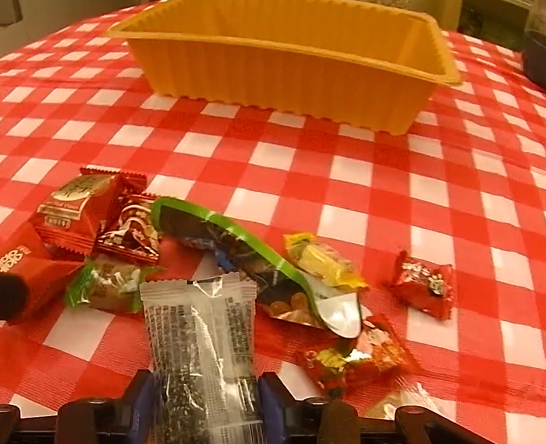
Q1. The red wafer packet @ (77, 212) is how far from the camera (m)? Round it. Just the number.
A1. 0.21

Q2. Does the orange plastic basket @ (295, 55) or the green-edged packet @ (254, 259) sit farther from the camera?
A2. orange plastic basket

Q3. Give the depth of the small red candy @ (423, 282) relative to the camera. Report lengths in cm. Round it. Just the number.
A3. 21

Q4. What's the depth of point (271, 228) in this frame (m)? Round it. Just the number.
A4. 0.25

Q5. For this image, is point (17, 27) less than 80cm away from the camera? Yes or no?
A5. no

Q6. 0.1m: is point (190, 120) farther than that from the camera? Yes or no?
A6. yes

